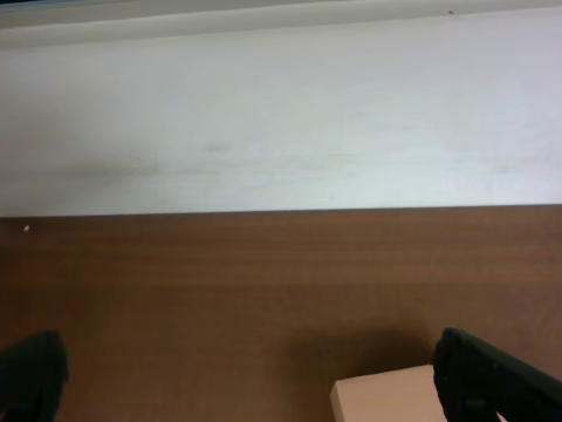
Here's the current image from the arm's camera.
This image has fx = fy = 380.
Q1. How far is pixel (542,319) located from pixel (75,28)? Measure in cm. No need to be exact. Answer in JSON.
A1. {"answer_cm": 75}

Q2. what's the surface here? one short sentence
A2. It's a brown, wood-look surface.

Q3. depth of pixel (370,369)
Measure in cm. No need to be exact. Answer in JSON.
A3. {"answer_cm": 56}

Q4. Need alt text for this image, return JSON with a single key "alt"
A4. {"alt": "Gripper view of a pale block-like object on a brown wood-look surface, with a white panel behind"}

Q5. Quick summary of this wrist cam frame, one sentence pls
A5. Two dark gripper fingers reach in at the bottom edge, with a pale, straight-edged object partly in view by the right one, on a brown surface below a white vertical panel.

Q6. Work out how far pixel (384,151) is from the white wall at pixel (253,117). Measure in cm. No need to be exact. Answer in JSON.
A6. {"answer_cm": 21}

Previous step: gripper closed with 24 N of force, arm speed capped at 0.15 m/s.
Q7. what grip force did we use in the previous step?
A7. 24 N

